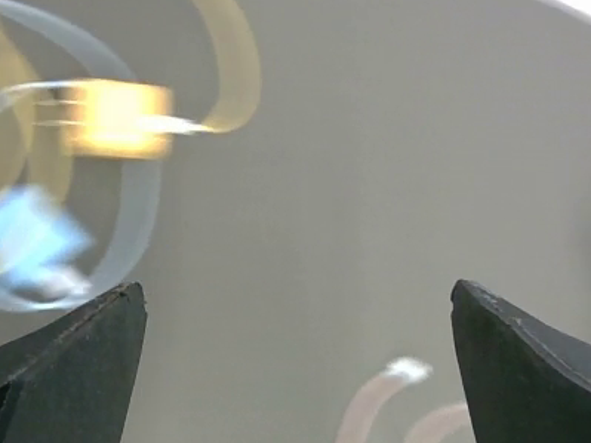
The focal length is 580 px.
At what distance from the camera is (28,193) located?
0.982 feet

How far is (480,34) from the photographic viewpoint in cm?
55.1

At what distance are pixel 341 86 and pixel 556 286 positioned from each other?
0.877ft

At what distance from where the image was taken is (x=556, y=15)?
2.040 feet

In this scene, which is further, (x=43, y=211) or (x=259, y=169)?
(x=259, y=169)

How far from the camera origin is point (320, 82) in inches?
17.40

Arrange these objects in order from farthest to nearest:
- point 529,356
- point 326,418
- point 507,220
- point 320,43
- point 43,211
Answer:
point 507,220 → point 320,43 → point 326,418 → point 43,211 → point 529,356

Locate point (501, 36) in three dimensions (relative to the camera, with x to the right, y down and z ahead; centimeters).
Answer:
(20.2, -18.2, 56.6)

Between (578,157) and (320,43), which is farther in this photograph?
(578,157)

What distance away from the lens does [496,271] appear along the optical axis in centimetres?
48.8

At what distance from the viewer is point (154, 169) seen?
36.1 centimetres

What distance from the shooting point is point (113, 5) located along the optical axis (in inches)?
14.68

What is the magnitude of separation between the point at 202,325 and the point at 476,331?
0.816 ft

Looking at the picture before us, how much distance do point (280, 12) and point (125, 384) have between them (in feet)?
1.192

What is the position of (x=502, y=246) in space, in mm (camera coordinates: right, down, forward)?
(179, 22, 498)

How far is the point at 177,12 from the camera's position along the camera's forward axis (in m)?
0.394

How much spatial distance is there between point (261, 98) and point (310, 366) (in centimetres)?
18.9

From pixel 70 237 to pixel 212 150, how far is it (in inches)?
4.56

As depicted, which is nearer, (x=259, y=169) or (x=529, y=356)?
(x=529, y=356)

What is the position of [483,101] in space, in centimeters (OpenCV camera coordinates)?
(17.2, -11.0, 53.0)

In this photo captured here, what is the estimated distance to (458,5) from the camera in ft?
1.786

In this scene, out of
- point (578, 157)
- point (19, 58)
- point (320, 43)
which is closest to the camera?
point (19, 58)

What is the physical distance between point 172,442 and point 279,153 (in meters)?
0.200
